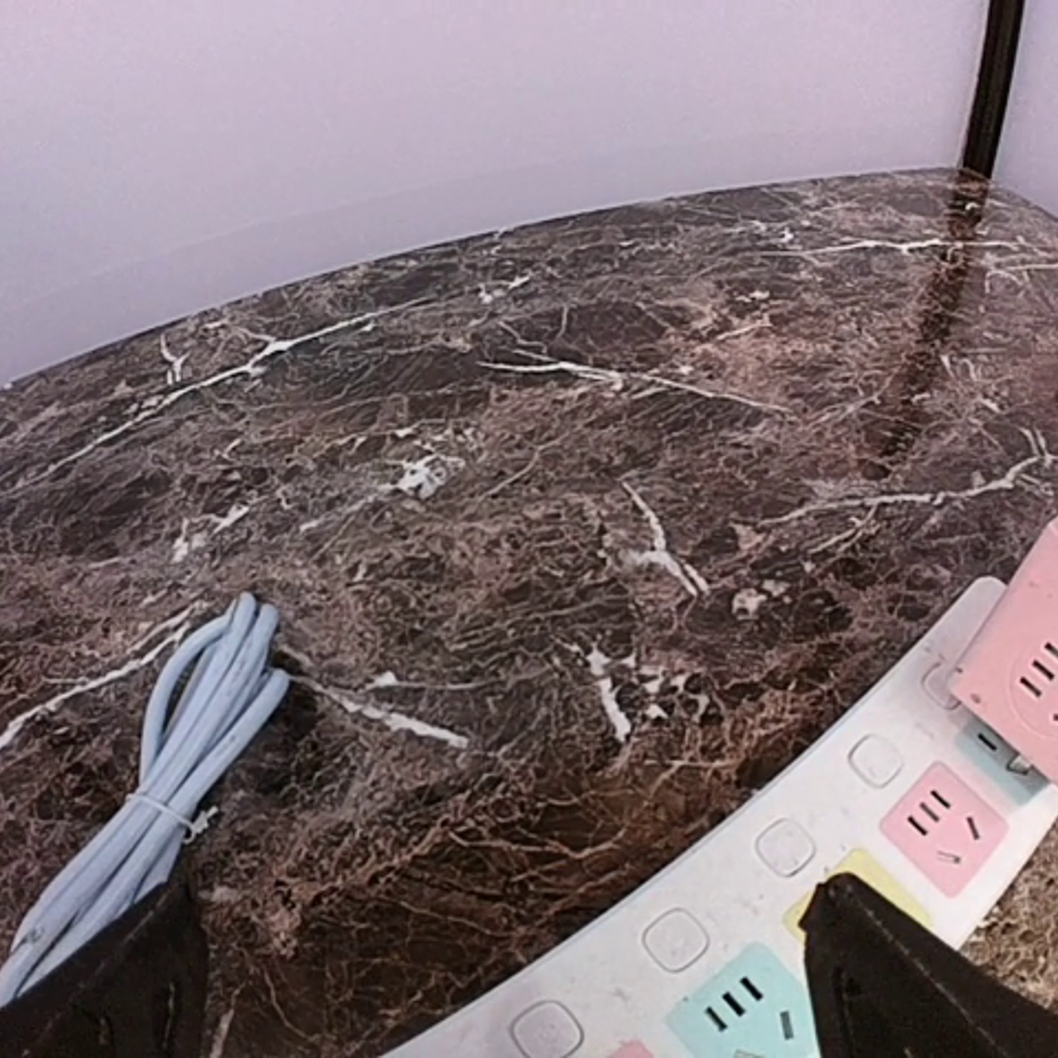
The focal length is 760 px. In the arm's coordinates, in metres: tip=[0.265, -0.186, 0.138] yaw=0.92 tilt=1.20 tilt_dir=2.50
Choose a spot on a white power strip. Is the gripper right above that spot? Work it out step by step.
White power strip: pixel (909, 799)
Where the gripper would land: (529, 1026)
Error right in the image: about 0.116 m
Error up in the image: about 0.053 m
Image right, in the arm's axes = (cos(yaw), sin(yaw)) = (cos(0.92), sin(0.92)) = (0.606, 0.796)
Image up, in the arm's axes = (-sin(yaw), cos(yaw)) = (-0.796, 0.606)
Move = error right * image right + error up * image up = 0.116 * (0.606, 0.796) + 0.053 * (-0.796, 0.606) = (0.028, 0.124) m
New position = tip + move = (0.265, -0.186) + (0.028, 0.124) = (0.293, -0.062) m
Distance to move = sqrt(0.028^2 + 0.124^2) = 0.127 m
Lined up (within 0.02 m)? 0.127 >= 0.02, so no
